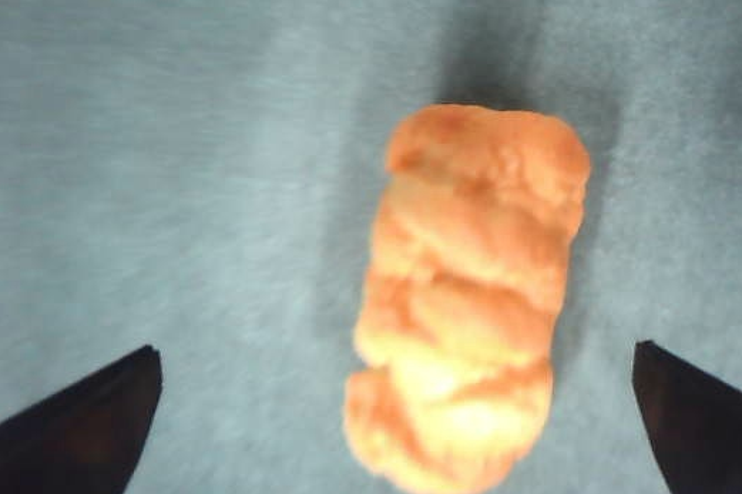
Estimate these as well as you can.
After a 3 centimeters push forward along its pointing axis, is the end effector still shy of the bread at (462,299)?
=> yep
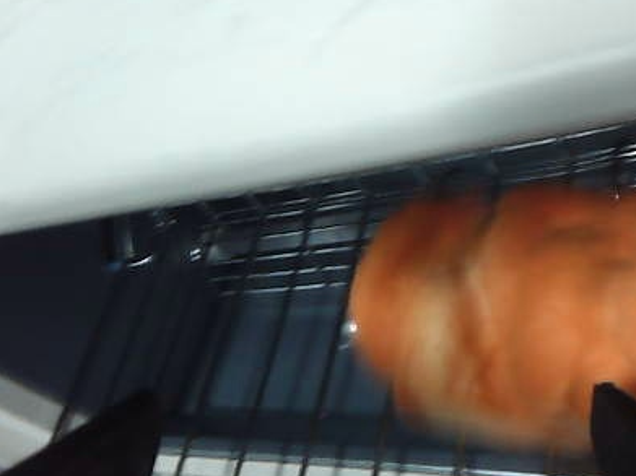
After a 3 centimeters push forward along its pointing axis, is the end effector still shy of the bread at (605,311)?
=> nope
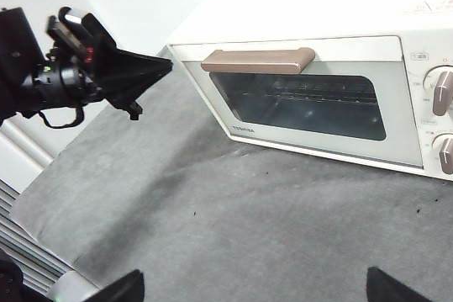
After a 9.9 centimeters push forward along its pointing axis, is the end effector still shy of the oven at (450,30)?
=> yep
